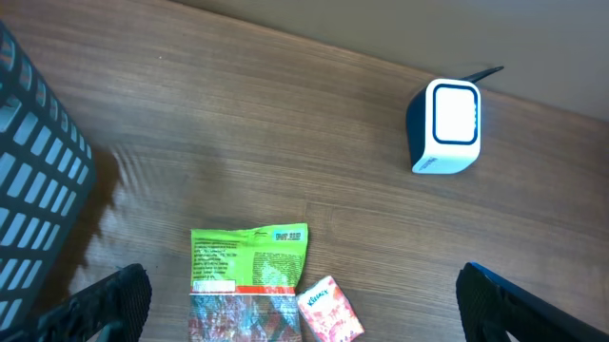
<question>To make the centring error on the white barcode scanner worse, should the camera be rotated right or left?
A. right B. left</question>
<answer>B.</answer>
<question>If a divider were set up midway between the red-and-white tissue packet at (324, 305) and the white barcode scanner, which compartment would the red-and-white tissue packet at (324, 305) end up in, from the camera's view: right or left?
A. right B. left</question>
<answer>B.</answer>
